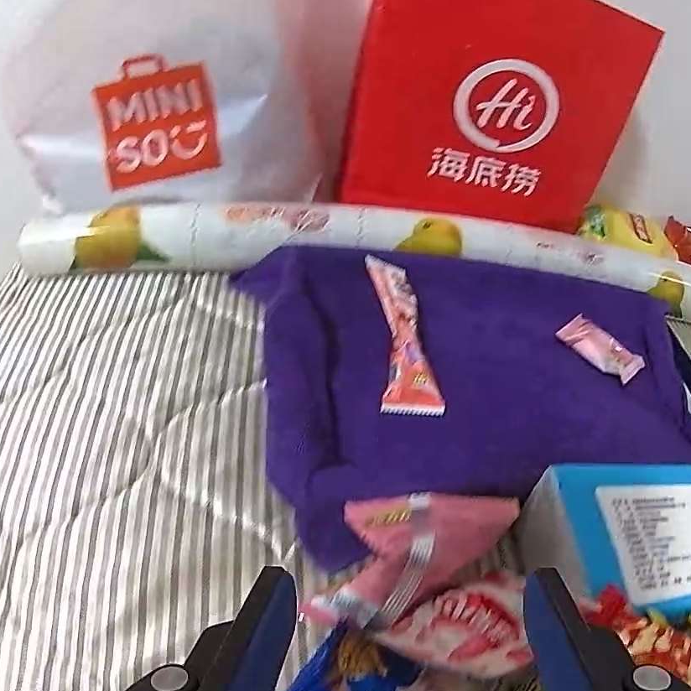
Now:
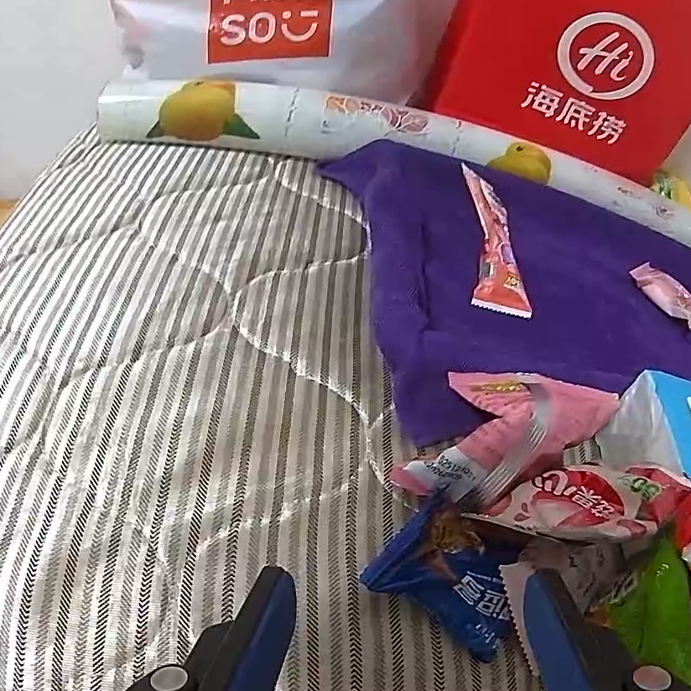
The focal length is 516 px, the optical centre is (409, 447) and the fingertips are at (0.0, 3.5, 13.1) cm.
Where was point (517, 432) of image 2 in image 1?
[395, 572]
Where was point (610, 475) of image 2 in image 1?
[508, 593]
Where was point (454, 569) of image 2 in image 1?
out of view
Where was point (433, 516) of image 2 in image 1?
[338, 645]
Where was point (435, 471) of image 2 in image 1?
[336, 606]
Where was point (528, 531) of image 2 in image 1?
[424, 658]
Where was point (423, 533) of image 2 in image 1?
[331, 662]
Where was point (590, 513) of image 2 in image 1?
[485, 638]
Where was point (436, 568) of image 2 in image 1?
out of view
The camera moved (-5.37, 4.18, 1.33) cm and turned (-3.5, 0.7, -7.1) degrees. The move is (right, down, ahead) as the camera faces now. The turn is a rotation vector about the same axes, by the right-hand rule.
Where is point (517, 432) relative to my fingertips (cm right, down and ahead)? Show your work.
In image 1: (395, 572)
Lens distortion: small
Without the rotation = (395, 572) rotated by (3.5, -0.7, 7.1) degrees = (376, 536)
Disparity in x = 376 − 517 = -141 px
Pixels from centre = 376 − 409 = -33 px
Depth = (focal length × move right − pixels from centre × move ahead) ÷ disparity = (516 × (-5.37) − (-33) × 1.33) ÷ (-141) = (-2770.92 − (-43.89)) ÷ (-141) = -2727.03 ÷ (-141) = 19.3 cm
Right of the camera = (x − centre x) × depth ÷ focal length = (517 − 409) × 19.3 ÷ 516 = 4.0 cm
Down from the camera = (y − centre y) × depth ÷ focal length = (432 − 447) × 19.3 ÷ 516 = -0.6 cm
From the fingertips = (right, down, depth) − fingertips = (4.0, -0.6, 19.3) − (0.0, 3.5, 13.1) = (4.0, -4.1, 6.2) cm
If I closed now, would that point be between the fingertips? no
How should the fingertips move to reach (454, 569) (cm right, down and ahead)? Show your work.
In image 1: out of view, so can't triangulate
Depth by eye ≈ 19.1 cm
Right of the camera = (x − centre x) × depth ÷ focal length = (454 − 409) × 19.1 ÷ 516 = 1.7 cm
Down from the camera = (y − centre y) × depth ÷ focal length = (569 − 447) × 19.1 ÷ 516 = 4.5 cm
From the fingertips = (right, down, depth) − fingertips = (1.7, 4.5, 19.1) − (0.0, 3.5, 13.1) = (1.7, 1.0, 6.0) cm
If I closed now, would that point be between the fingertips? no
